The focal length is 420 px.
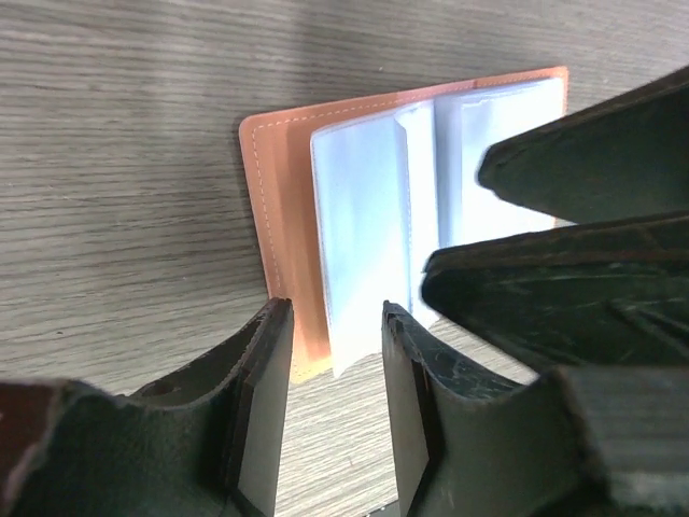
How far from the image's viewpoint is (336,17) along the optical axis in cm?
13.6

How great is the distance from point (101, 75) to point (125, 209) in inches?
1.42

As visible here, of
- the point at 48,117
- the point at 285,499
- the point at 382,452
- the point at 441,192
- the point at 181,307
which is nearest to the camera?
the point at 48,117

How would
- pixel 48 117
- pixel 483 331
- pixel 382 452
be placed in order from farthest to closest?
1. pixel 382 452
2. pixel 48 117
3. pixel 483 331

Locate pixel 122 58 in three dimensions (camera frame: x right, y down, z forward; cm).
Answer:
(-5.9, -5.4, 11.1)

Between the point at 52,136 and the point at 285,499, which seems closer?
the point at 52,136

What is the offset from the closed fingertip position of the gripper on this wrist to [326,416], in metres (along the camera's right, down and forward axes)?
(-0.005, 0.052, 0.042)

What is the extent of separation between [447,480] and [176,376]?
0.053 meters

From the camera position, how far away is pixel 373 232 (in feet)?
0.505

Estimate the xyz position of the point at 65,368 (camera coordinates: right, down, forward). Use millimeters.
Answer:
(-86, 33, 129)

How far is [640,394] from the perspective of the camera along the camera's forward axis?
0.033 meters

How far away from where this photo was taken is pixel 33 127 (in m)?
0.106

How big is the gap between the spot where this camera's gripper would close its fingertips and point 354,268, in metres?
0.017

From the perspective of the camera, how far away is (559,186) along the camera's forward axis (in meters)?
0.113

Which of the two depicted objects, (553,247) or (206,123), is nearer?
(553,247)

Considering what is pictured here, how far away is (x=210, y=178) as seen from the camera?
13.2 centimetres

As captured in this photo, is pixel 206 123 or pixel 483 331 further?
pixel 206 123

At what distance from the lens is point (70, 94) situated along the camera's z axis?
4.25 inches

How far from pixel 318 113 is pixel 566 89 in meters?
0.132

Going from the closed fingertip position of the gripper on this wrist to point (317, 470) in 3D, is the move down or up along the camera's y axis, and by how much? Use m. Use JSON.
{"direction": "down", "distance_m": 0.081}

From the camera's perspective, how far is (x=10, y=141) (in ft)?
0.344

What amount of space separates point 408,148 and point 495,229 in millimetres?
62

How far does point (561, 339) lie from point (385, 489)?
19.3cm

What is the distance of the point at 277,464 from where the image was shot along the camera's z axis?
114 millimetres

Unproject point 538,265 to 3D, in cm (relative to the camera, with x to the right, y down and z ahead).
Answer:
(3.2, 0.1, 7.0)

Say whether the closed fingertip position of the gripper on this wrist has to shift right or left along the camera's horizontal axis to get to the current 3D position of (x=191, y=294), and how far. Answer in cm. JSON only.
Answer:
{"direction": "left", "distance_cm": 4.8}

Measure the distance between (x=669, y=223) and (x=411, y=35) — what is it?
0.120 m
